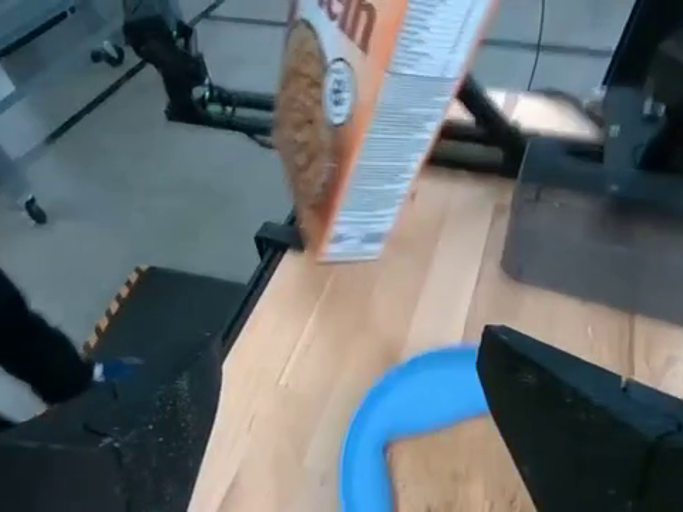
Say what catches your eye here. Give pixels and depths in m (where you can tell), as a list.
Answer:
- toast slice [444, 477]: 0.319 m
- cereal box [373, 128]

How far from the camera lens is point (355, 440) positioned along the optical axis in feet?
1.07

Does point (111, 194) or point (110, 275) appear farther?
point (111, 194)

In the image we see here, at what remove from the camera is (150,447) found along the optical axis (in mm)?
66

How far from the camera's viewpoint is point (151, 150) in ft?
6.58

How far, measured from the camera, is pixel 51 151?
2.03m

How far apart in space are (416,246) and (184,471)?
0.43 m

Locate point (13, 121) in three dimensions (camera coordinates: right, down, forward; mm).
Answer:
(-1639, -673, 2190)

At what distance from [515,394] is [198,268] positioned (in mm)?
1546

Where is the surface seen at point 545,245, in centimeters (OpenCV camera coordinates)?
(17.2, -0.9, 40.1)

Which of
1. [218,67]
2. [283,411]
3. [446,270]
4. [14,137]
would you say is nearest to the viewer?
[283,411]

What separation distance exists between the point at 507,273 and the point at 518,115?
0.26 m

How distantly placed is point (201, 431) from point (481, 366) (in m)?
0.06

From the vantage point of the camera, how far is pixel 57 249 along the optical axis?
1.63 metres

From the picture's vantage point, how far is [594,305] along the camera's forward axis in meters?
0.43

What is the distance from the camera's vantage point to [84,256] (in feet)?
5.27

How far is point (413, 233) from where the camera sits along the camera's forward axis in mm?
503

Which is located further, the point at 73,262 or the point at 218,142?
the point at 218,142
